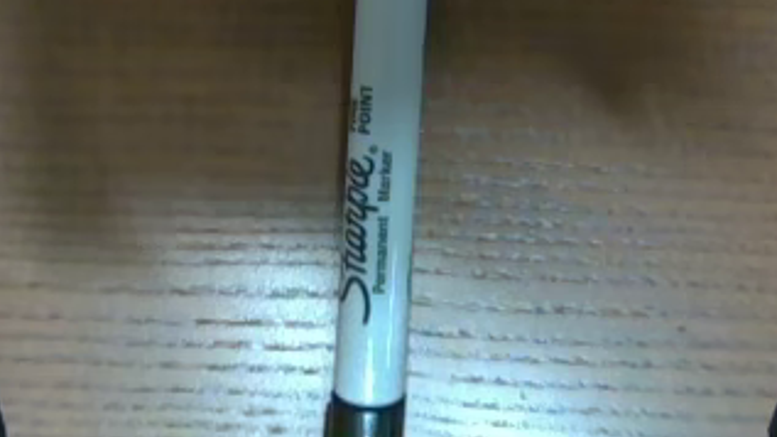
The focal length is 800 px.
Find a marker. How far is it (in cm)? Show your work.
Pixel: (363, 423)
Opposite edges: (343, 218), (412, 223)
Apparent size = sqrt((412 - 343)^2 + (223 - 218)^2) = 69 px
Actual size ≈ 1.1 cm
Distance from the camera = focal length * actual size / apparent size = 800 * 1.1 / 69 = 12.8 cm
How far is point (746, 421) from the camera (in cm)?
14.6
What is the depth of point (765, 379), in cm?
14.4
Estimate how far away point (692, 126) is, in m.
0.136
